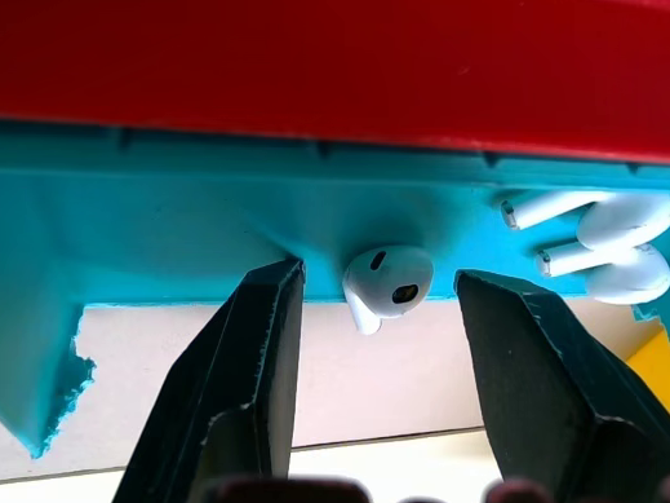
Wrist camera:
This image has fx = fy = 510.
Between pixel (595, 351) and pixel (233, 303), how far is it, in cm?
5.3 centimetres
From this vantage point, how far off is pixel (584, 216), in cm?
9.6 centimetres
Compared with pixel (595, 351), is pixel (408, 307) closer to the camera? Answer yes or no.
no
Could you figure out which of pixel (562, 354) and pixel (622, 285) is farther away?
pixel (622, 285)
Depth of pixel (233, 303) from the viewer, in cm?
8.0 centimetres
